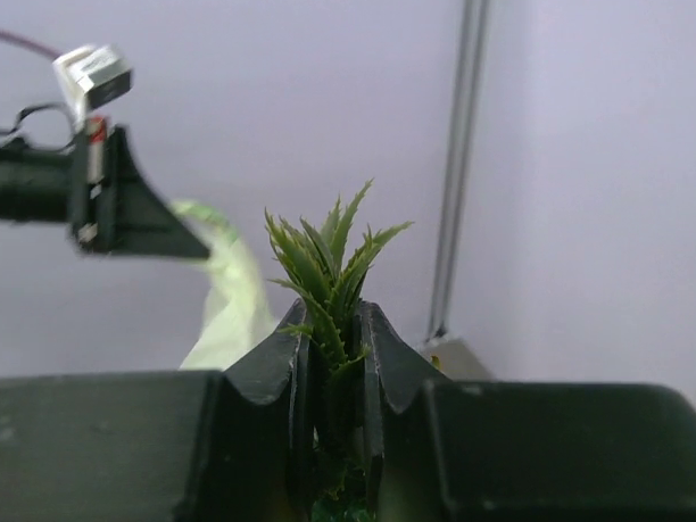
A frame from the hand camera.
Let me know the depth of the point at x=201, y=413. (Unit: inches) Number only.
1.4

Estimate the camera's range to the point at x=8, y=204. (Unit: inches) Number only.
11.8

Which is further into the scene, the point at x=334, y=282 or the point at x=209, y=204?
point at x=209, y=204

